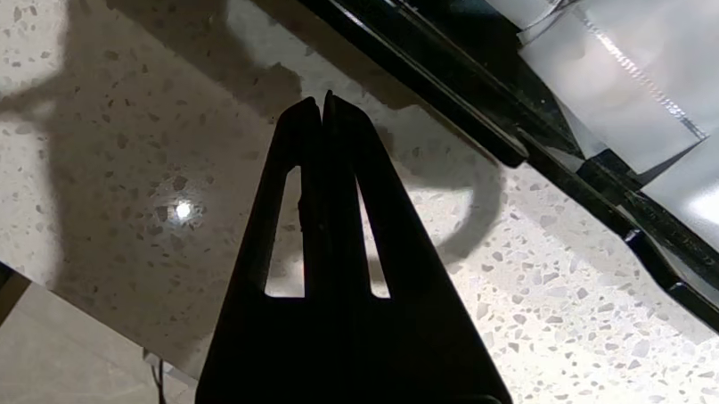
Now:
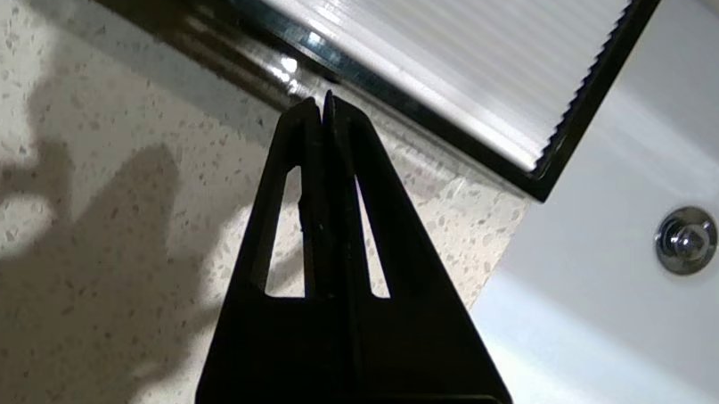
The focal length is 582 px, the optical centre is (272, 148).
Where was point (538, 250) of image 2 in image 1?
out of view
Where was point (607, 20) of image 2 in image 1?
out of view
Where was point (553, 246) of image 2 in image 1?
out of view
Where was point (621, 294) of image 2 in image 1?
out of view
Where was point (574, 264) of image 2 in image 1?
out of view
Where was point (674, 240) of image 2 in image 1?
out of view
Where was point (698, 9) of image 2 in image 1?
out of view
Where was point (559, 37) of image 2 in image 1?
out of view
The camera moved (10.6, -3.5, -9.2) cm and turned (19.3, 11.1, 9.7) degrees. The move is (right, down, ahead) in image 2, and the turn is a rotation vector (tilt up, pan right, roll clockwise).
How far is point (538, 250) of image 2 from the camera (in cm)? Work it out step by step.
Same point in image 1: out of view, so can't triangulate
Estimated depth ≈ 43.1 cm
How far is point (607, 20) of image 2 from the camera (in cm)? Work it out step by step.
Same point in image 1: out of view, so can't triangulate
Estimated depth ≈ 21.0 cm
